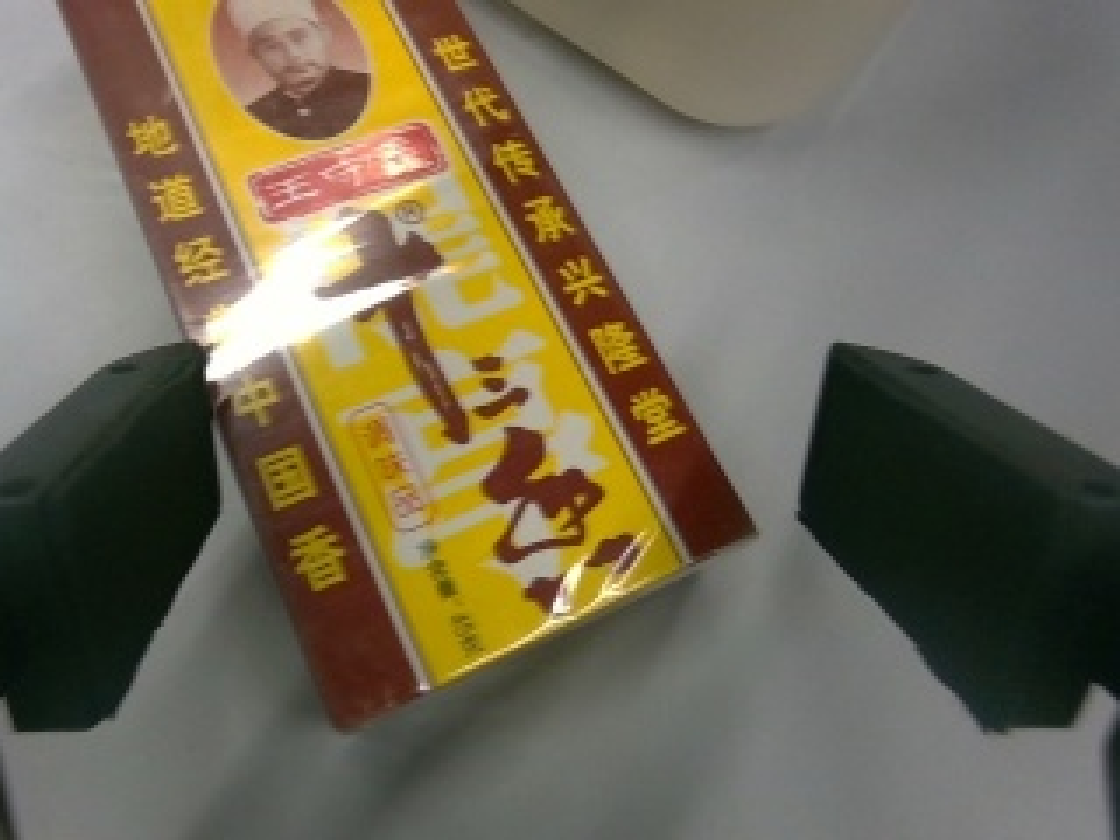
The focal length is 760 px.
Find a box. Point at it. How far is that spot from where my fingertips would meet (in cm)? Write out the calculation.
Where the fingertips would meet: pixel (495, 387), depth ≈ 10.8 cm
Box: pixel (484, 481), depth ≈ 9.6 cm
Ahead = object depth − fingertip depth = 9.6 − 10.8 = -1.2 cm
Right of the fingertips ≈ -0.2 cm
Down from the fingertips ≈ 1.2 cm
Distance = √(ahead² + right² + down²) = √((-1.2)² + (-0.2)² + 1.2²) = 1.7 cm
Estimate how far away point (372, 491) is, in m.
0.094
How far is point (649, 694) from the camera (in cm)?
11.3
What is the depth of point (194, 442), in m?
0.091
